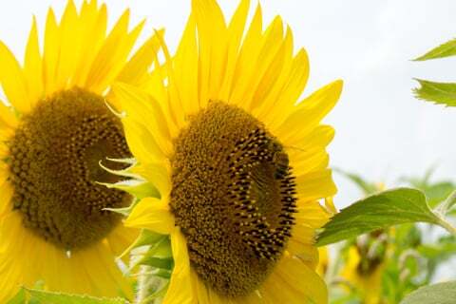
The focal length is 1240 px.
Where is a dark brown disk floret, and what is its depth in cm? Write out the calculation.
Pixel: (231, 199)
Edges: (219, 102), (242, 294)
Apparent size = sqrt((242 - 219)^2 + (294 - 102)^2) = 193 px
Actual size: about 10.9 cm
Distance from the camera = focal length * actual size / apparent size = 1240 * 10.9 / 193 = 70.0 cm
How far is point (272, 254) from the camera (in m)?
0.712
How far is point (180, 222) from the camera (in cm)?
66.6
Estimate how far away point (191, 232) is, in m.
0.670
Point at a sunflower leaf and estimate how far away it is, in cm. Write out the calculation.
Pixel: (378, 215)
Edges: (317, 237), (427, 201)
Apparent size = sqrt((427 - 317)^2 + (237 - 201)^2) = 116 px
Actual size: about 6.1 cm
Distance from the camera = focal length * actual size / apparent size = 1240 * 6.1 / 116 = 65.2 cm
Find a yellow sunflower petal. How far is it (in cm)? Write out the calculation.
Pixel: (188, 67)
Edges: (188, 113), (190, 15)
Apparent size = sqrt((190 - 188)^2 + (113 - 15)^2) = 98 px
Actual size: about 5.5 cm
Distance from the camera = focal length * actual size / apparent size = 1240 * 5.5 / 98 = 69.6 cm
